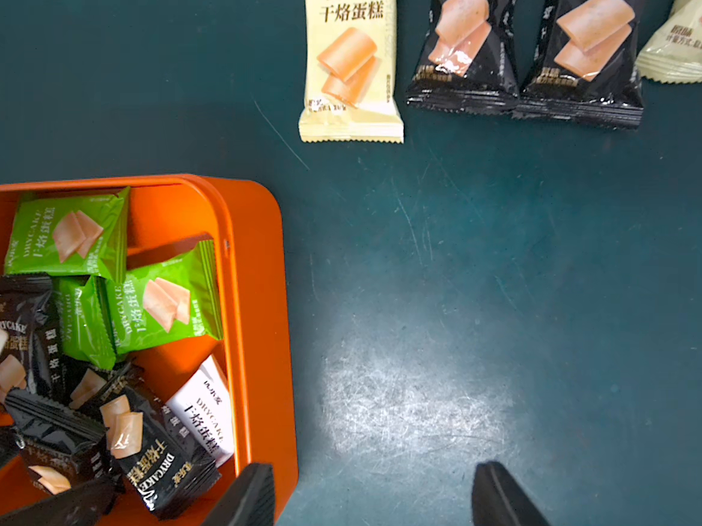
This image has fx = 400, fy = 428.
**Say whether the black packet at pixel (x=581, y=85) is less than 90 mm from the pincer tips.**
no

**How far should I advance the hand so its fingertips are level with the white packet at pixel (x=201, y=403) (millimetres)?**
around 113 mm

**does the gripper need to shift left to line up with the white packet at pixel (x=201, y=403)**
yes

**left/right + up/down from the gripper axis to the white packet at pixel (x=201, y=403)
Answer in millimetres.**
left 90 mm, down 83 mm

